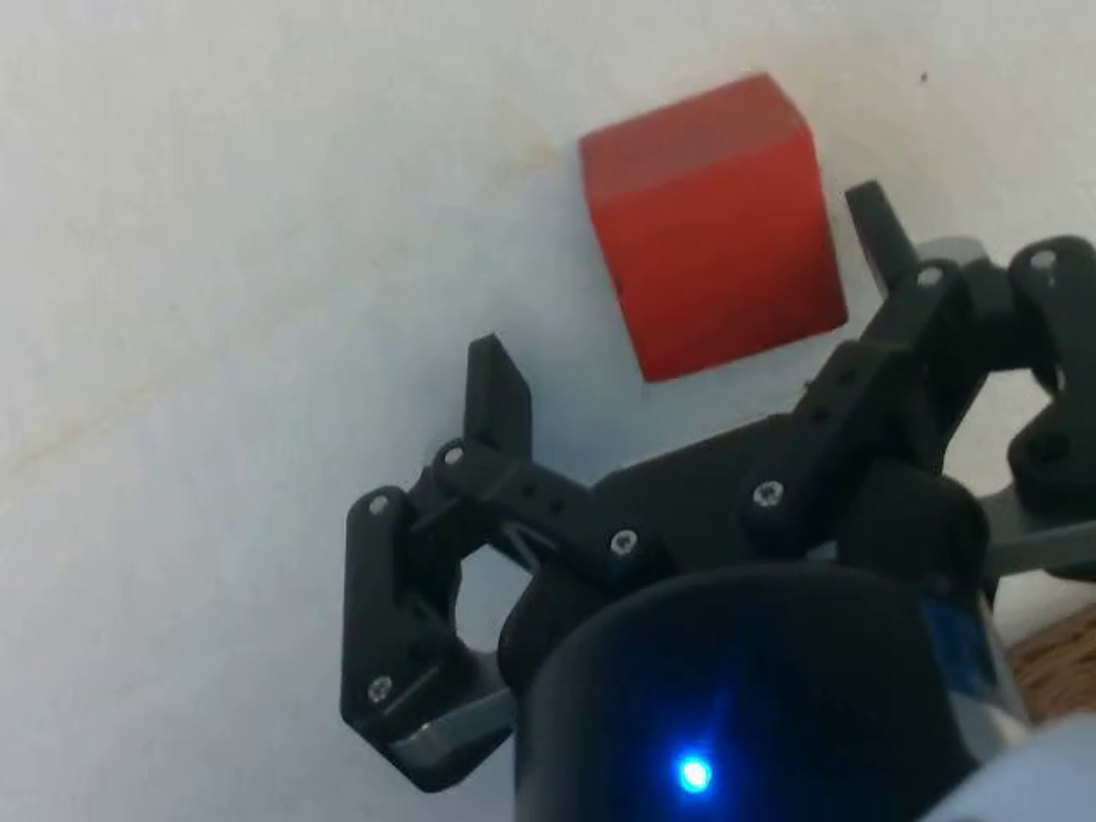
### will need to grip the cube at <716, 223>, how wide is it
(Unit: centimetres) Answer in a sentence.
The estimated width of the cube at <716, 223> is 4.8 centimetres.

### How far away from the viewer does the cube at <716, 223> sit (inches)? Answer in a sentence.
Looking through the camera, the cube at <716, 223> is about 8.8 inches away.

